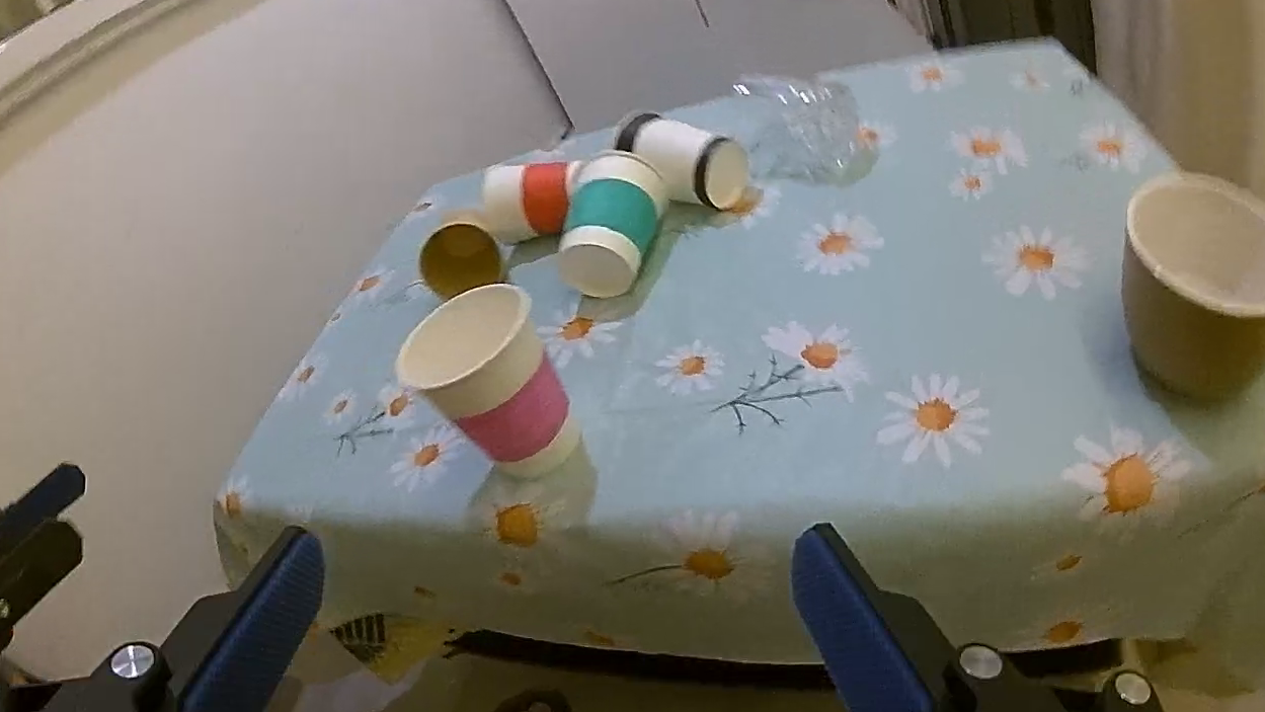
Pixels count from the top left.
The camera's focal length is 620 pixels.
What width must the gripper clear to close on the pink-banded paper cup at x=478, y=360 in millimeters? No need to be exact.
61
Estimate the camera's range to the pink-banded paper cup at x=478, y=360. Answer in millimeters. No need to be exact.
302
how long is the pink-banded paper cup at x=478, y=360 actually, not in the image
Answer in millimeters. No need to be exact.
106
Is the teal-banded cup at x=619, y=200's width under 41 mm? Write 1 for yes and 0 for no.
0
Could you tell me how far apart the teal-banded cup at x=619, y=200 and the pink-banded paper cup at x=478, y=360 really are in millimeters? No need to be exact.
182
